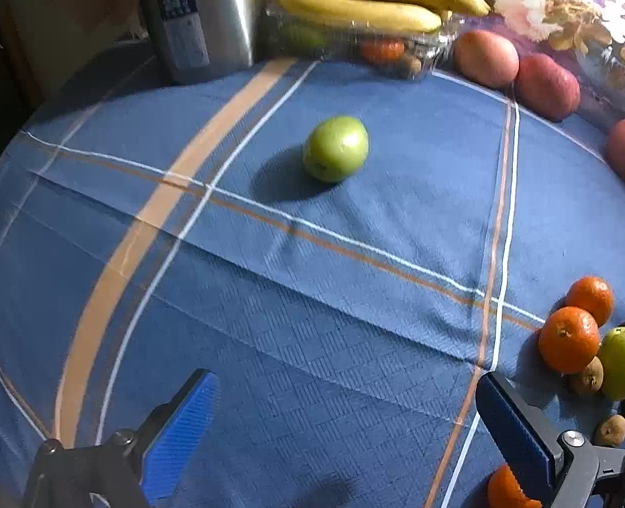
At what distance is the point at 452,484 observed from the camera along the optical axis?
0.382 ft

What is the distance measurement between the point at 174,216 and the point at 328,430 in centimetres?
16.2

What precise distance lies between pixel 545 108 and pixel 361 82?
202 mm

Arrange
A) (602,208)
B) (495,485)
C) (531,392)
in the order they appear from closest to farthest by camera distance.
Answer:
(495,485) < (531,392) < (602,208)

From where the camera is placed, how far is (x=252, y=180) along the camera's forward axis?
0.203 meters

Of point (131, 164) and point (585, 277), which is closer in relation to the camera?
point (585, 277)

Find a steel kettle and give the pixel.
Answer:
(199,2)

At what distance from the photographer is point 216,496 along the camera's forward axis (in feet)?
0.389

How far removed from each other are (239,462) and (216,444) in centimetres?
1.5

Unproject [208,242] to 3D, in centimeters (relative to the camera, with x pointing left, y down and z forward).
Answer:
(6.4, -0.8, 18.3)

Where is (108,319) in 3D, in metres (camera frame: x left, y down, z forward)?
(0.131, 0.038, 0.163)

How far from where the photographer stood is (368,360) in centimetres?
15.0

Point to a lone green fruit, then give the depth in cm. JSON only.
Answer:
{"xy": [336, 148], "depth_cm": 17.4}

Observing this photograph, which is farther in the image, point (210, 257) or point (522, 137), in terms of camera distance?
point (522, 137)

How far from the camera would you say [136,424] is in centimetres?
13.5

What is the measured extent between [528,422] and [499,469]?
9.2 cm

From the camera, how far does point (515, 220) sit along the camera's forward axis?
0.611 ft

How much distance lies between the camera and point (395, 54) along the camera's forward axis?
0.242m

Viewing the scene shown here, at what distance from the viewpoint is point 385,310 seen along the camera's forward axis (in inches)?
6.37
